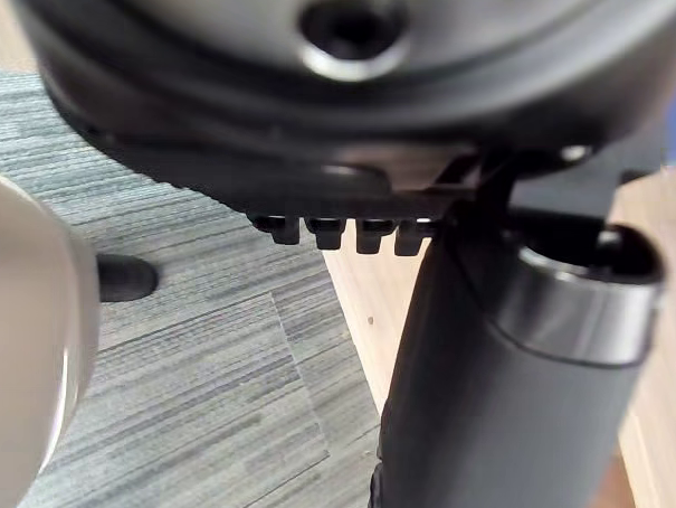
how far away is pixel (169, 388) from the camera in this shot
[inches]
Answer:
The estimated depth of pixel (169, 388) from the camera is 20.2 inches.
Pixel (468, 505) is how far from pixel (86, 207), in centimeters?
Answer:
Pixel (86, 207) and pixel (468, 505) sit about 60.7 centimeters from each other.
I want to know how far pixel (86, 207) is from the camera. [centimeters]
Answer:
Seen from the camera, pixel (86, 207) lies at a depth of 50.5 centimeters.
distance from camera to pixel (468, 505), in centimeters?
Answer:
The depth of pixel (468, 505) is 5.0 centimeters.
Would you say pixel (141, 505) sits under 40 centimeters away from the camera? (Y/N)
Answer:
N
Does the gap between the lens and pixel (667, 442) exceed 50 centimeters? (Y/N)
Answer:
N
